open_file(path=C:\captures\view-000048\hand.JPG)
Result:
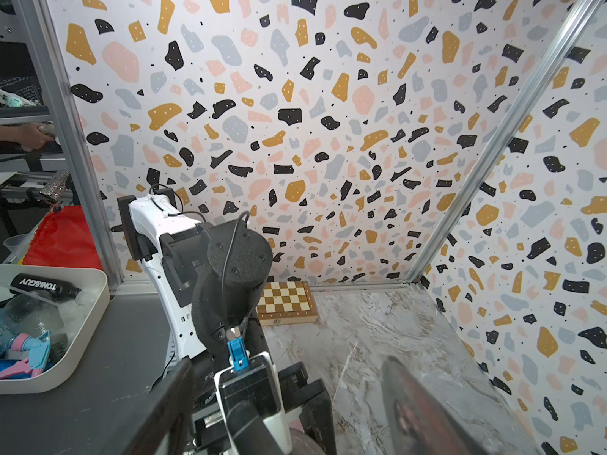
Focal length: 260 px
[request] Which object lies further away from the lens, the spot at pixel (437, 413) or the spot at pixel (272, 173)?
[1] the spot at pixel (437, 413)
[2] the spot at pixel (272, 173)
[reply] 2
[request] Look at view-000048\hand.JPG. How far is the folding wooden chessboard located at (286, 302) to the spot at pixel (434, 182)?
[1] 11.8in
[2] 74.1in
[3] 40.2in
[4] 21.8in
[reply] 4
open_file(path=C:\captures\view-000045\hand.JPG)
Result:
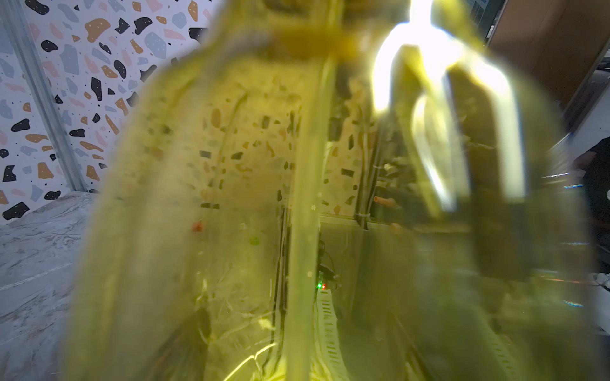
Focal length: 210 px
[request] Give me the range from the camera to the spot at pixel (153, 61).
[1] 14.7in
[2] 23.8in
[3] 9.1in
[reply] 2
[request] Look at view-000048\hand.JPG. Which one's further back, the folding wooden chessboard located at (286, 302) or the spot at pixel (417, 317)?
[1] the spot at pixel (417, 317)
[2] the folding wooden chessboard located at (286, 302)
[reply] 1
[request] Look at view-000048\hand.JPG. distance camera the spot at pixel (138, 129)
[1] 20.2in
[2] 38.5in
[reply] 1
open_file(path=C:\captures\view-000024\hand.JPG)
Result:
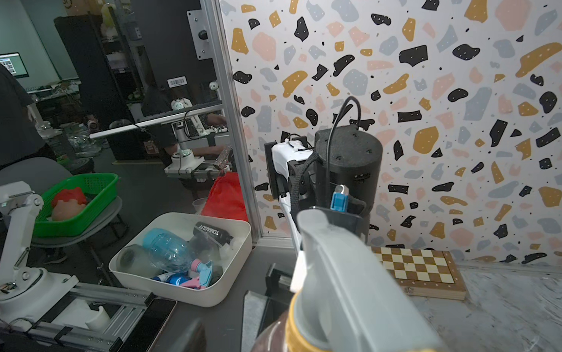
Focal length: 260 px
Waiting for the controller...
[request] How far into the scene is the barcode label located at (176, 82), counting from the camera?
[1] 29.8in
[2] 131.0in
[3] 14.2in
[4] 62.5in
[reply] 1
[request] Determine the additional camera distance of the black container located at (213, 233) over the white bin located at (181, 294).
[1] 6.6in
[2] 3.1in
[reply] 1
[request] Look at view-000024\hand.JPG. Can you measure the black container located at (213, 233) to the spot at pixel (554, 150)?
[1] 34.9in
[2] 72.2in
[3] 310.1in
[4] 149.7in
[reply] 1
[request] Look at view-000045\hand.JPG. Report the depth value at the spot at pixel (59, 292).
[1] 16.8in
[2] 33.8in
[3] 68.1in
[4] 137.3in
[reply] 1
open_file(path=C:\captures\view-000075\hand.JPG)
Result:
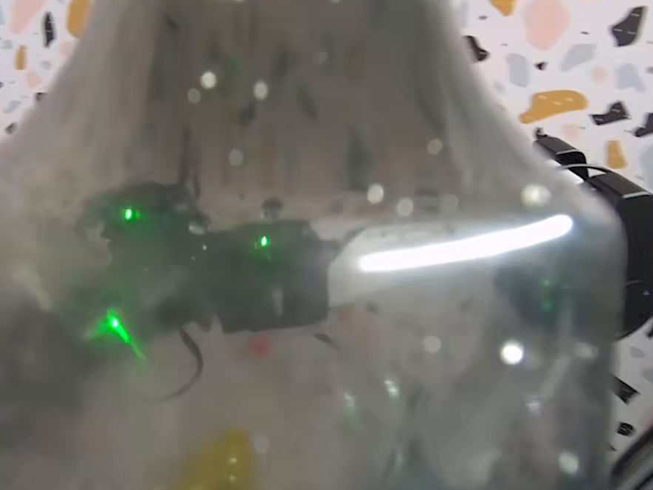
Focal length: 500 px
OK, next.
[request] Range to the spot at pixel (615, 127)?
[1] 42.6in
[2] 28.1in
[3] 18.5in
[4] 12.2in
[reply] 2
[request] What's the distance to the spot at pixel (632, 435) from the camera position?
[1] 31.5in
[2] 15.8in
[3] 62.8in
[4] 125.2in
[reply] 1
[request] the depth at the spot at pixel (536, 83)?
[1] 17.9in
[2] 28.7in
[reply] 2
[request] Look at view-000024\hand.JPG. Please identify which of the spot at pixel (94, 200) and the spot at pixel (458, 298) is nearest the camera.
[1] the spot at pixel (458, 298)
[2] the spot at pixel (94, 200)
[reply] 1
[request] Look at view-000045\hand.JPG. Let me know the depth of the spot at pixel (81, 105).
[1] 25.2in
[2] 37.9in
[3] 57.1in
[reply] 1
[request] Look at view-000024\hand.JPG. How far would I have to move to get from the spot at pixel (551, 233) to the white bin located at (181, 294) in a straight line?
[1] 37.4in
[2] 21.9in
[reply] 1
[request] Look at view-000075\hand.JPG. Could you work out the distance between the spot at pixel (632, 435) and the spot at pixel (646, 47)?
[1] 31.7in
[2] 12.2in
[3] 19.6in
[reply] 3
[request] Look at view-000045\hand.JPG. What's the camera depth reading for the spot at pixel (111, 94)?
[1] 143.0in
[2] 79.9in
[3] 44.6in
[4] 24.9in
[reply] 4
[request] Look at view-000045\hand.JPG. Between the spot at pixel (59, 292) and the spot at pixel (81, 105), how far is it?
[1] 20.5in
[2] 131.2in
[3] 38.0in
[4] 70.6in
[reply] 1
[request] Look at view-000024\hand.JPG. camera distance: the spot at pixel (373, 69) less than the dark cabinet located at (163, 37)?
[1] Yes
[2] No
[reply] 1
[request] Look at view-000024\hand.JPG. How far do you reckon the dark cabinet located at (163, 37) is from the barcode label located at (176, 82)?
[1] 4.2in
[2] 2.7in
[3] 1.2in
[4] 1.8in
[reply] 1
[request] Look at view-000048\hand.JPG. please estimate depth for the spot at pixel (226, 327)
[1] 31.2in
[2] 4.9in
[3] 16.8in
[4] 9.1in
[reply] 4
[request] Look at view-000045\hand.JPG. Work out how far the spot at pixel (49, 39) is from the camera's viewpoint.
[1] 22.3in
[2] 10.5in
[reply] 1
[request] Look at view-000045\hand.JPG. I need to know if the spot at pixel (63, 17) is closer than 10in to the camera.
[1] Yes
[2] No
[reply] 2
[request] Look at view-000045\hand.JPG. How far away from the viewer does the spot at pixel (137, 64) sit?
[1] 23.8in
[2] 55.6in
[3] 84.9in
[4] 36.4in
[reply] 1
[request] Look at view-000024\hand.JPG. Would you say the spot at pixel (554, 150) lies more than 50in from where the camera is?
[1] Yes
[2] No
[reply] 2
